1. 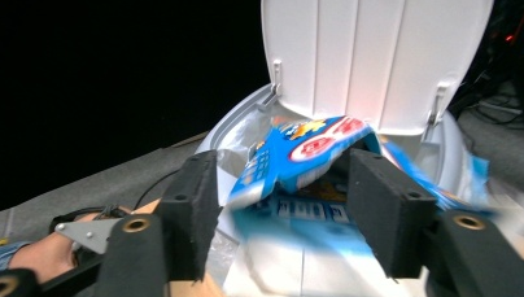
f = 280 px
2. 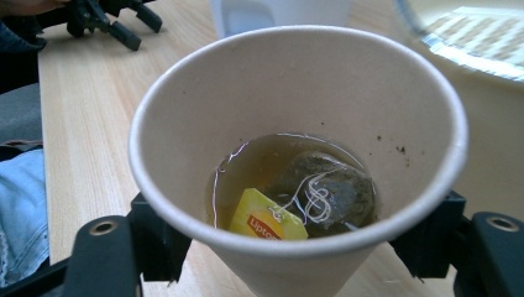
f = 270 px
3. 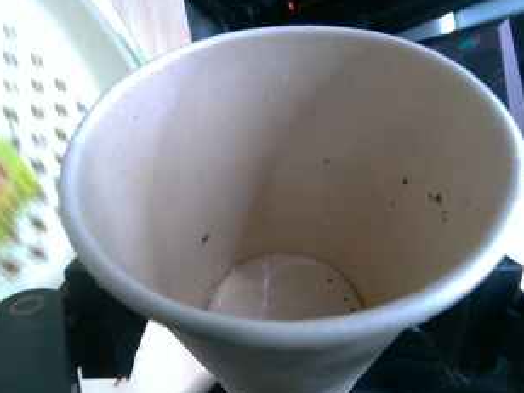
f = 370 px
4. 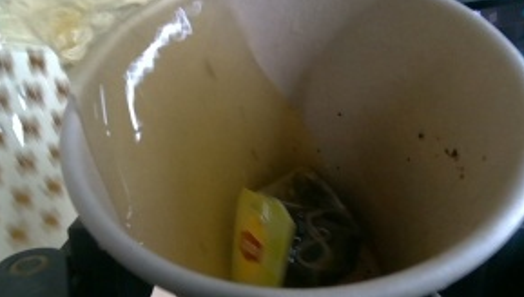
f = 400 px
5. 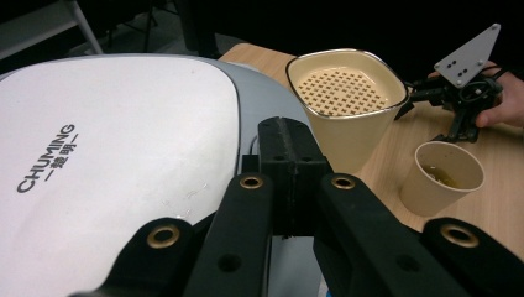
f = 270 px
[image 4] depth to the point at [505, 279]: 2.8 inches
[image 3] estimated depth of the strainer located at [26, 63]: 5.6 inches
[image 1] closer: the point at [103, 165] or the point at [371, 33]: the point at [371, 33]
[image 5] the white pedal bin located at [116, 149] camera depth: 4.7 inches
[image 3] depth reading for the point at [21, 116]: 5.4 inches
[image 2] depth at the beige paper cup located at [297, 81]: 4.0 inches
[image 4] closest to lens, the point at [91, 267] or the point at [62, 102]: the point at [91, 267]
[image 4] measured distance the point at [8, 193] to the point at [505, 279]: 5.1 inches
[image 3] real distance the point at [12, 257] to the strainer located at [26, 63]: 3.1 inches
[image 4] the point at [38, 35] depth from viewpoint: 5.1 inches
